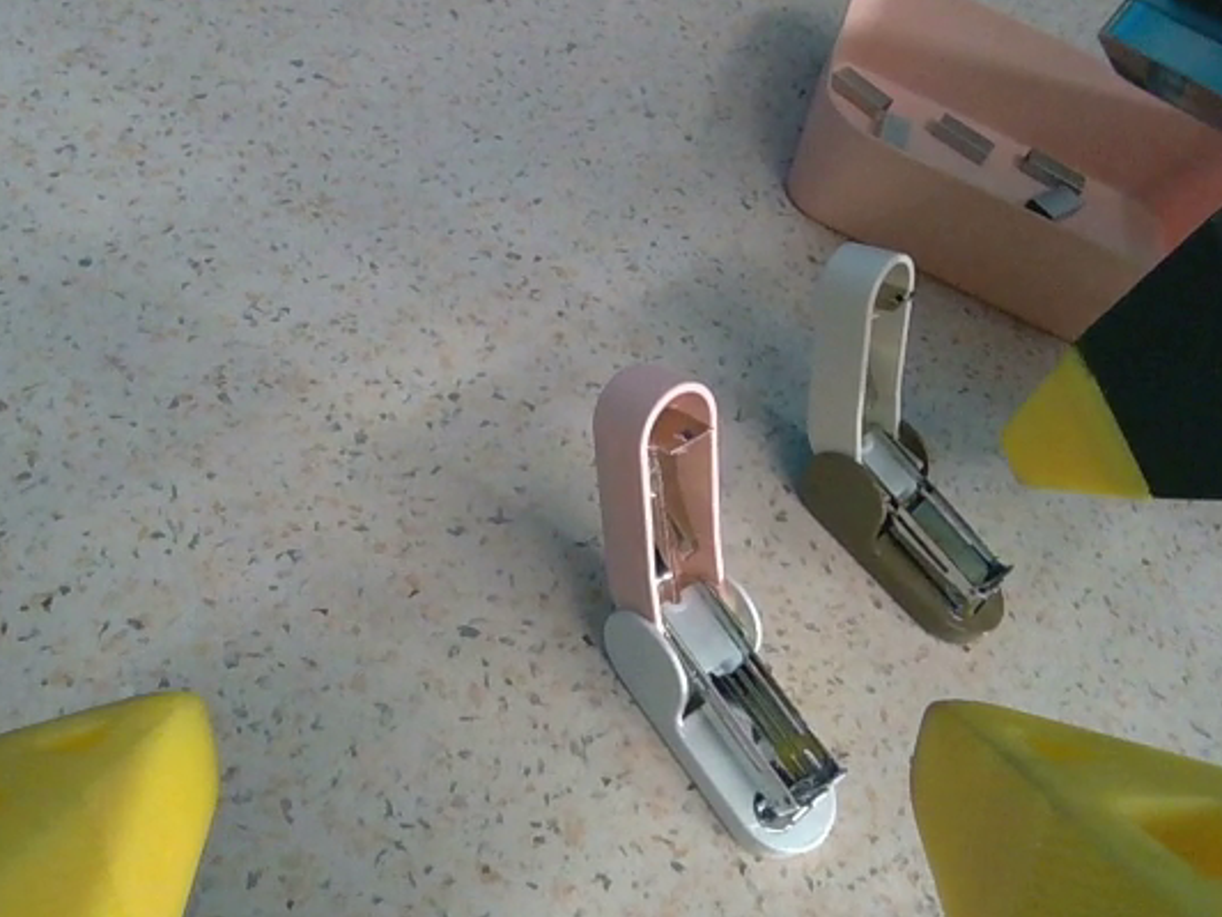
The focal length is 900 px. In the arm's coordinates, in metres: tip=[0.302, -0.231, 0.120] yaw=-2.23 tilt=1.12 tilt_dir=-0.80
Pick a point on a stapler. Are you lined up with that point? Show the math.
Stapler: pixel (717, 663)
Going straight down, the gripper lands at: (412, 898)
Offset right in the picture ≈ 0.062 m
Offset up in the picture ≈ 0.048 m
Picture right, in the arm's axes = (cos(yaw), sin(yaw)) = (cos(-2.23), sin(-2.23)) = (-0.612, -0.790)
Picture up, in the arm's axes = (-sin(yaw), cos(yaw)) = (0.790, -0.612)
Move = offset right × picture right + offset up × picture up = 0.062 × (-0.612, -0.790) + 0.048 × (0.790, -0.612) = (0.000, -0.078) m
New position = tip + move = (0.302, -0.231) + (0.000, -0.078) = (0.302, -0.309) m
Distance to move = √(0.000² + (-0.078)²) = 0.078 m
Lined up (within 0.02 m)? 0.078 ≥ 0.02, so no
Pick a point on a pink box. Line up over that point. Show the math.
Pink box: pixel (1000, 212)
Going straight down, the gripper lands at: (412, 898)
Offset right in the picture ≈ 0.168 m
Offset up in the picture ≈ 0.204 m
Picture right, in the arm's axes = (cos(yaw), sin(yaw)) = (cos(-2.23), sin(-2.23)) = (-0.612, -0.790)
Picture up, in the arm's axes = (-sin(yaw), cos(yaw)) = (0.790, -0.612)
Move = offset right × picture right + offset up × picture up = 0.168 × (-0.612, -0.790) + 0.204 × (0.790, -0.612) = (0.058, -0.258) m
New position = tip + move = (0.302, -0.231) + (0.058, -0.258) = (0.360, -0.489) m
Distance to move = √(0.058² + (-0.258)²) = 0.264 m
Lined up before the move (within 0.02 m)? 0.264 ≥ 0.02, so no
